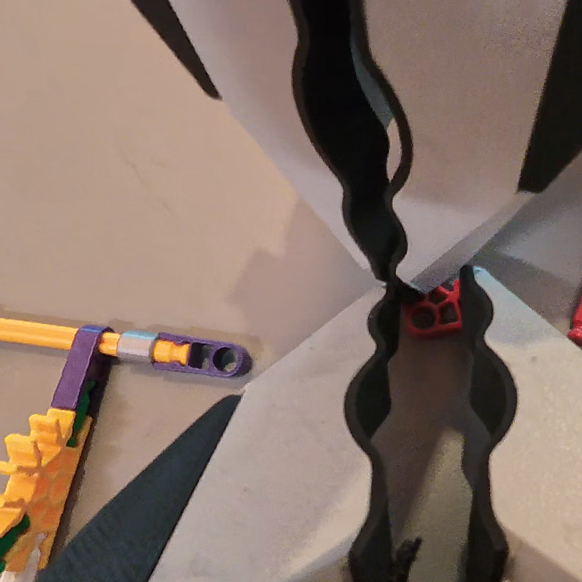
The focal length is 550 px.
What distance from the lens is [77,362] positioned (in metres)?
0.160

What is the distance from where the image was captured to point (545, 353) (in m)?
0.093

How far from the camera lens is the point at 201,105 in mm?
190

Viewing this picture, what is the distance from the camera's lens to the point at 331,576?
0.065m

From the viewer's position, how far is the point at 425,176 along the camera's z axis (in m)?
0.092

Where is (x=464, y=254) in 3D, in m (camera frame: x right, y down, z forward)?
(0.036, -0.007, 0.110)

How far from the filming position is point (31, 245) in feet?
0.611

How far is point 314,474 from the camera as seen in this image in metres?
0.078

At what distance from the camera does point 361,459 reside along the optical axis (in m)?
0.079

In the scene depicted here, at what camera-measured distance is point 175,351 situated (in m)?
0.157
